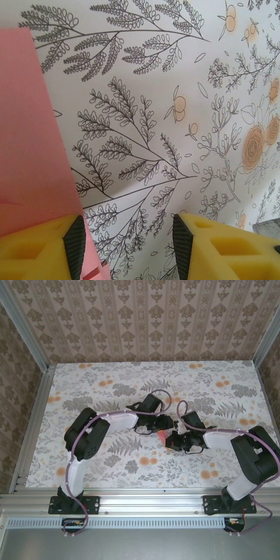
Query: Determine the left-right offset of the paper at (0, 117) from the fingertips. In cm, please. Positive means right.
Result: -4.0
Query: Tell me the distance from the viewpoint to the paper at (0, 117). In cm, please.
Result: 6.9
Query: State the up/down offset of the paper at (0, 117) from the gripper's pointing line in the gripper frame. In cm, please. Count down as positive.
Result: -4.8
